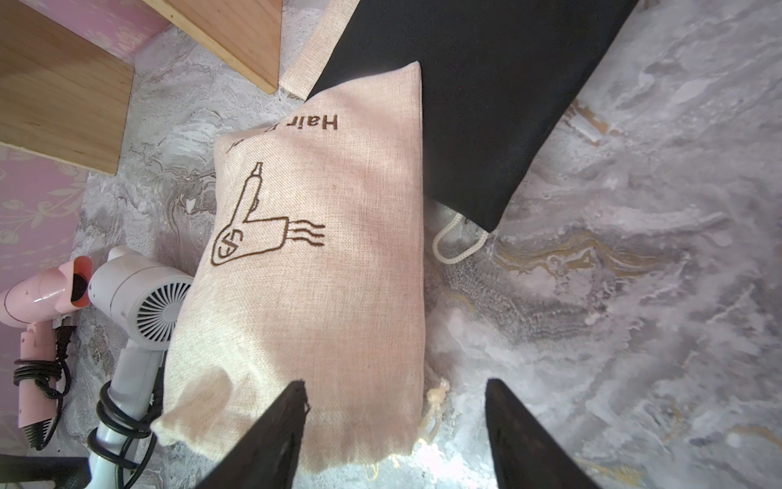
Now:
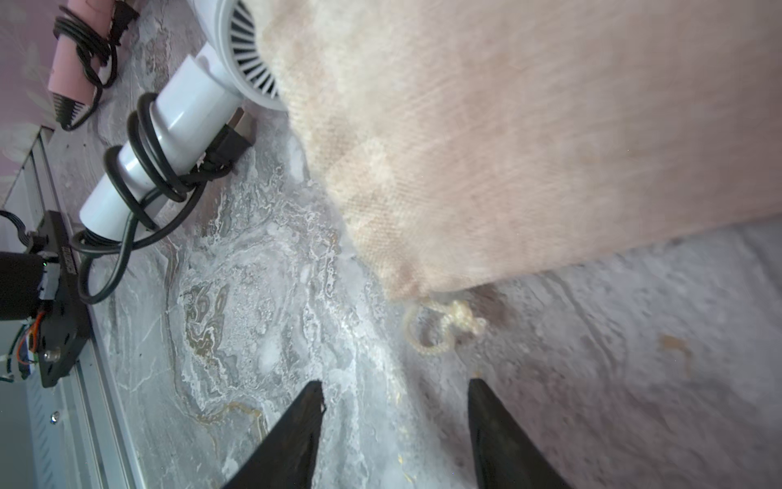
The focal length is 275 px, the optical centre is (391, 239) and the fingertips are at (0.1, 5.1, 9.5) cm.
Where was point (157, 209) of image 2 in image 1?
[133, 452]
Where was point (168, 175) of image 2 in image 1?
[133, 424]
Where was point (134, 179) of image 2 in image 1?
[111, 442]
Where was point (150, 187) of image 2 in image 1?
[123, 440]
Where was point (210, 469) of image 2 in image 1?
out of view
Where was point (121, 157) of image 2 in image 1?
[98, 435]
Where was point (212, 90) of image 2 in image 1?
[142, 357]
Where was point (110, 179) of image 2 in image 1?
[95, 453]
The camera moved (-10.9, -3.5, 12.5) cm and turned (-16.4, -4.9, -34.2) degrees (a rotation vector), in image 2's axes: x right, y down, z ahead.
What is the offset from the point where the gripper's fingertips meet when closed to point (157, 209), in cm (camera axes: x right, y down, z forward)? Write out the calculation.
Match in image 1: (133, 452)
Lens distortion: small
Without the rotation = (133, 452) rotated by (16.4, 4.9, 34.2) degrees = (150, 202)
Shift in x = 150 - 157 = -7 px, too small to triangulate
Estimated depth ≈ 18.4 cm
Right of the camera = (x - centre x) * depth / focal length = (157 - 391) * 18.4 / 275 = -15.7 cm
Down from the camera = (y - centre y) * depth / focal length = (209 - 239) * 18.4 / 275 = -2.0 cm
Offset = (right, down, depth) - fingertips = (-15.7, -2.0, 18.4) - (0.1, 5.1, 9.5) = (-15.8, -7.1, 8.9) cm
Between the fingers? no
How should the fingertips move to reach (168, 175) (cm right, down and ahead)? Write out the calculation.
Match in image 1: (133, 424)
Lens distortion: small, but non-square pixels can throw off triangulation
Estimated depth ≈ 16.3 cm
Right of the camera ≈ -13.3 cm
Down from the camera ≈ -3.6 cm
Offset = (right, down, depth) - fingertips = (-13.3, -3.6, 16.3) - (0.1, 5.1, 9.5) = (-13.4, -8.7, 6.8) cm
Between the fingers? no
